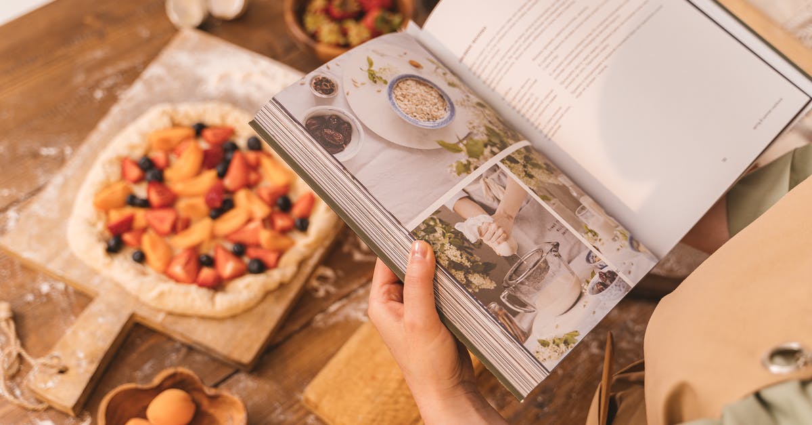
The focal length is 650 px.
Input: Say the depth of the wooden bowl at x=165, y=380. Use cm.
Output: 63.6 centimeters
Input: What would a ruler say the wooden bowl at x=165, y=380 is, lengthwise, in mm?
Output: 140 millimeters
